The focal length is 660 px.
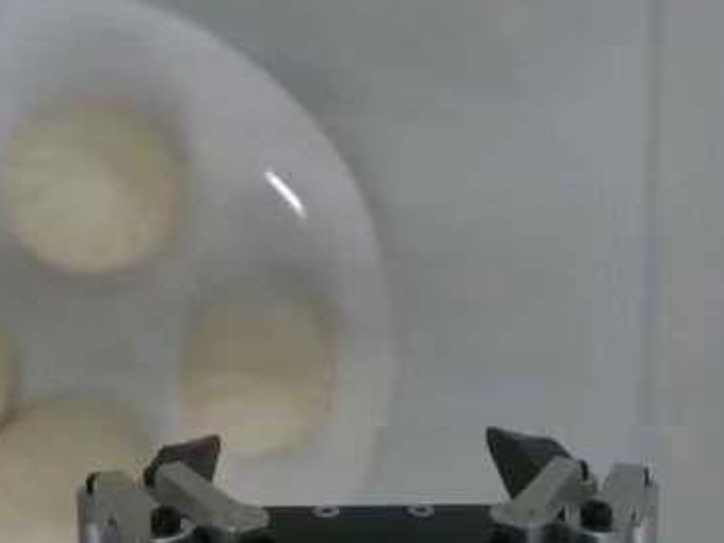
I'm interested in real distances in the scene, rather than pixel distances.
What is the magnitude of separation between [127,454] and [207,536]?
0.508ft

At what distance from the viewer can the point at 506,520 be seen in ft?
0.509

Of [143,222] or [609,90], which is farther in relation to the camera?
[609,90]

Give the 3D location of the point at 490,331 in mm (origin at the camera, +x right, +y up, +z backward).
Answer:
(80, -38, -413)

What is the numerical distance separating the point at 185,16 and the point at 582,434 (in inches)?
14.04

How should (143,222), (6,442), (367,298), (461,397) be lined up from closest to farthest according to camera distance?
(6,442)
(143,222)
(367,298)
(461,397)

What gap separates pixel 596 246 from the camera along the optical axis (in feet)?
1.508

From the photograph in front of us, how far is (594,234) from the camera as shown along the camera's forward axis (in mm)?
459

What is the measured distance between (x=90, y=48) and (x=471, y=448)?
11.93 inches

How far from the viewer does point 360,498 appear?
1.170 ft

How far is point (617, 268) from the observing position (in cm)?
46.9

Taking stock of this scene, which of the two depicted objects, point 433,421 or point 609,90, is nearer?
point 433,421

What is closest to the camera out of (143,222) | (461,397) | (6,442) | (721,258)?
(6,442)

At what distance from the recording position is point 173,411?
0.312m

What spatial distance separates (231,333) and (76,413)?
0.082 meters

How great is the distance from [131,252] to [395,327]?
0.508 ft

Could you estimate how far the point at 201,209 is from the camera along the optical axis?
12.69 inches

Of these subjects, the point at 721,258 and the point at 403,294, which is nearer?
the point at 403,294

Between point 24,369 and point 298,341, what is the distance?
0.429 feet

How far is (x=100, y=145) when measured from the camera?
300 millimetres

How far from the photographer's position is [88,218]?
0.296 meters

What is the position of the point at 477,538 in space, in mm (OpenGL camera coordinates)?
(27, -63, -153)

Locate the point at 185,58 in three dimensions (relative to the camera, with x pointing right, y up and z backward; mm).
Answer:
(-84, 101, -310)
